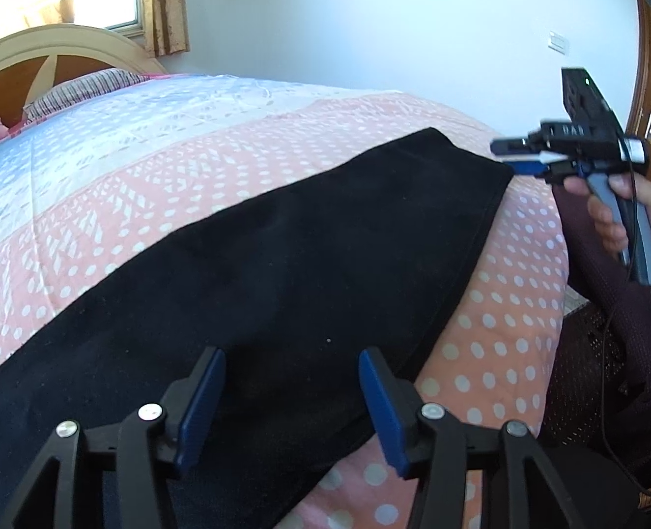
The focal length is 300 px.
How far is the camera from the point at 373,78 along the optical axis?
1.302 meters

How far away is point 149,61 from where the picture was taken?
127.0 centimetres

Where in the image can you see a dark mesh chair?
(594, 350)

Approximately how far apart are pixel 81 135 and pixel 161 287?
22.66 inches

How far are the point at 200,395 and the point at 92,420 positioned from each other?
0.063 metres

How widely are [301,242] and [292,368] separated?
0.240 ft

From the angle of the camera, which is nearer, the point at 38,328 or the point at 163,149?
the point at 38,328

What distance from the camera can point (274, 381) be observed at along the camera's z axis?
115 millimetres

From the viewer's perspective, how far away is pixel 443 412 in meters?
0.074

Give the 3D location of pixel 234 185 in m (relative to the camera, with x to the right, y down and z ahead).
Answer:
(-0.075, -0.067, 0.238)

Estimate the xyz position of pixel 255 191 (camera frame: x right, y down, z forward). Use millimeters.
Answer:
(-54, -58, 228)

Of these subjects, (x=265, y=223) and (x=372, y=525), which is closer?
(x=372, y=525)

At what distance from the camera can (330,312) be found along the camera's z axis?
0.468 feet

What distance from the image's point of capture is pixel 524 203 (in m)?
0.301

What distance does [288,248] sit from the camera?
16.3 cm

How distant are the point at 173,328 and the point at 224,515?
8.6 cm

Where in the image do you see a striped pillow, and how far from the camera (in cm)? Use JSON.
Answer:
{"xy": [87, 89], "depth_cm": 86.6}

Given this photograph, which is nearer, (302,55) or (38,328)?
(38,328)

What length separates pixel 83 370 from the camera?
0.098m

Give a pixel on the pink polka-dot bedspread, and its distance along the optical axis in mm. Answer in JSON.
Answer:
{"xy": [515, 315], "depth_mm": 177}
